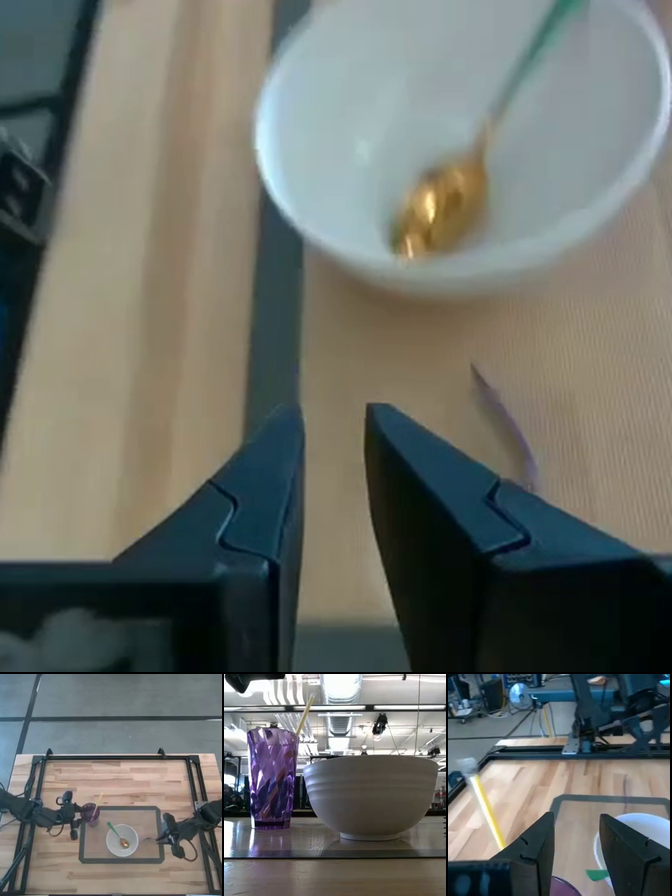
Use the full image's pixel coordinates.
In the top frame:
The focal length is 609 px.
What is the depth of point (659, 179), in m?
0.267
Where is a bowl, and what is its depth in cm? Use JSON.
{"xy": [460, 131], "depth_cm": 29.0}
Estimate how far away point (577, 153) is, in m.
0.243
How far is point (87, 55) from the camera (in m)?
0.423
